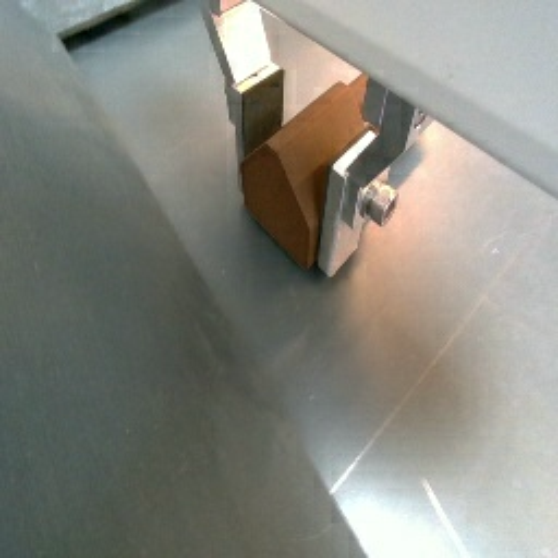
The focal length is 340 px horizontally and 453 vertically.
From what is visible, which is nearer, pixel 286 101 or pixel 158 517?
pixel 158 517

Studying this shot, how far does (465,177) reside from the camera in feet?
0.555

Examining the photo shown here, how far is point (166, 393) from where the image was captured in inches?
3.22

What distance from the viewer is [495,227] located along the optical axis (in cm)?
15.5

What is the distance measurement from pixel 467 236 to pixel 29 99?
18.7 cm

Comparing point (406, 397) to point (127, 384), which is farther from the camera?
point (406, 397)

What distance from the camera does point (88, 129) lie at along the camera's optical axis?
151mm

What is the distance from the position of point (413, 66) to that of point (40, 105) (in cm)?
13.9

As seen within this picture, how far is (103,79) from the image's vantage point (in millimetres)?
209

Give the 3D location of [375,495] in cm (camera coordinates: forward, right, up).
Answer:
(10.7, 3.3, -5.1)

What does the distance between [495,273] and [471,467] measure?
66 mm

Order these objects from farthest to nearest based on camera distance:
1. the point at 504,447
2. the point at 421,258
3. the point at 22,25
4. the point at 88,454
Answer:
1. the point at 22,25
2. the point at 421,258
3. the point at 504,447
4. the point at 88,454

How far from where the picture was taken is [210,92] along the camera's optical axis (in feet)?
0.659

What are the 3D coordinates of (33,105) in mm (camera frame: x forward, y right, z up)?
(130, -92, 51)

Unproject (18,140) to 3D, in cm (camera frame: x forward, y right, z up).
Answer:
(10.7, -8.1, 3.4)

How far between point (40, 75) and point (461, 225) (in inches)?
7.86

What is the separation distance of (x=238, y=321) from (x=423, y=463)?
7.5cm

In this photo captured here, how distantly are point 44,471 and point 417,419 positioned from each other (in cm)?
10.8

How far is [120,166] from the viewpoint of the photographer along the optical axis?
15.0cm

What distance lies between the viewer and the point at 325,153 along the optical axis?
0.438ft

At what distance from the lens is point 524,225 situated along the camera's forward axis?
15.5 cm

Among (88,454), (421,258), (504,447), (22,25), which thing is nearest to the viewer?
(88,454)
